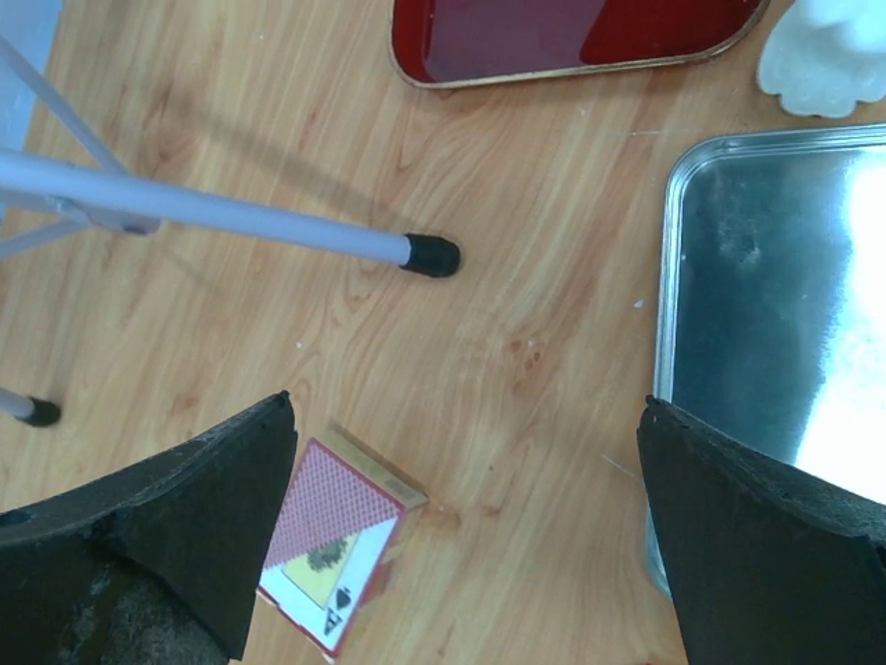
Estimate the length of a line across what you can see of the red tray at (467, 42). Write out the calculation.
Physical size ≈ 15.7 cm
Edge pixels: (392, 43), (733, 43)
Apparent size = 733 - 392 = 341 px
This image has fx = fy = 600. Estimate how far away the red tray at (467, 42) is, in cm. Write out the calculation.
Distance from the camera = focal length · physical size / apparent size = 600 · 15.7 / 341 = 27.6 cm
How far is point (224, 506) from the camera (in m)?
0.10
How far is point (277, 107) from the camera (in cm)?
34.1
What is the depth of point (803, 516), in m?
0.08
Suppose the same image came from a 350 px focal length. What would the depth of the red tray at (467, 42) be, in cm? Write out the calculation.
Distance from the camera = focal length · physical size / apparent size = 350 · 15.7 / 341 = 16.1 cm
